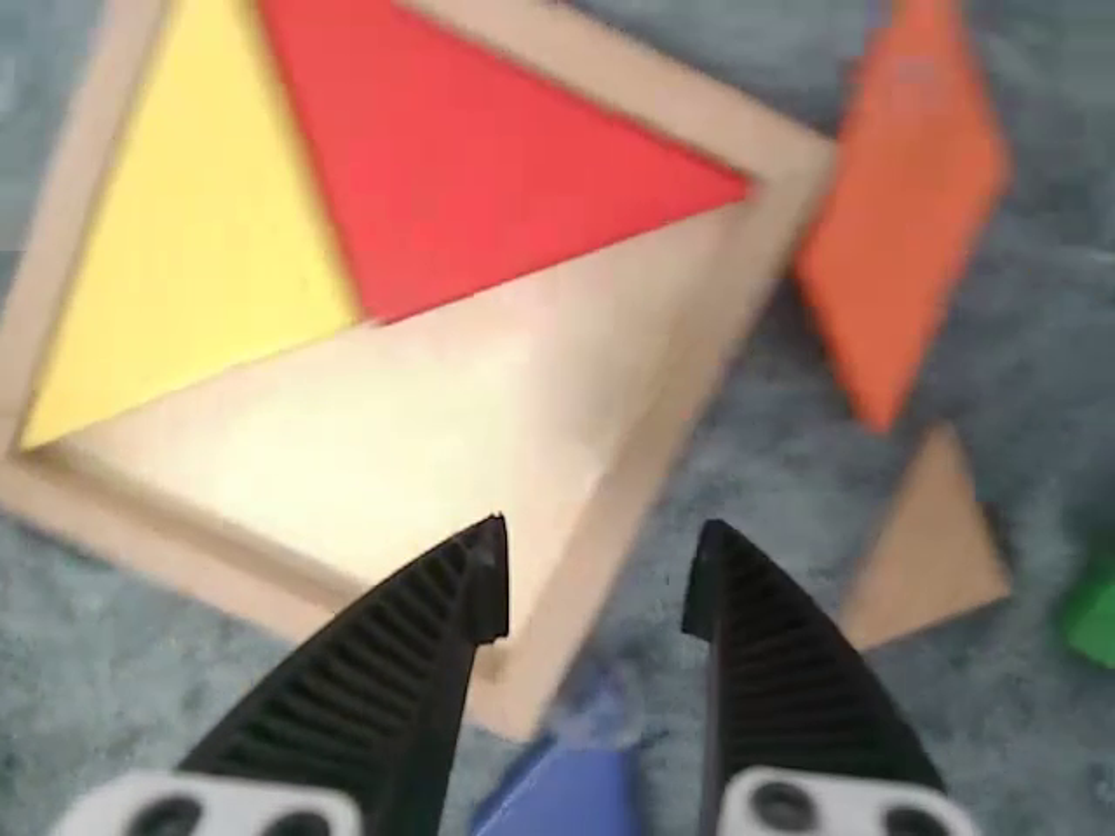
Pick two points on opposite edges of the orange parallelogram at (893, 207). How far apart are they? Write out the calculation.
Real size: about 2.6 cm
Endpoints: (832, 186), (975, 236)
Apparent size = sqrt((975 - 832)^2 + (236 - 186)^2) = 151 px
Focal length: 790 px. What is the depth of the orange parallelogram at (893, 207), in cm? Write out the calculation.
Distance = focal length * real size / apparent size = 790 * 2.6 / 151 = 13.6 cm
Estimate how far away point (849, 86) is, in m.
0.134
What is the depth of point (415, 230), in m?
0.141
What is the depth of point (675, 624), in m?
0.157
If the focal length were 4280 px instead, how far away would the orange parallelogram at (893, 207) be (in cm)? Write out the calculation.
Distance = focal length * real size / apparent size = 4280 * 2.6 / 151 = 73.7 cm
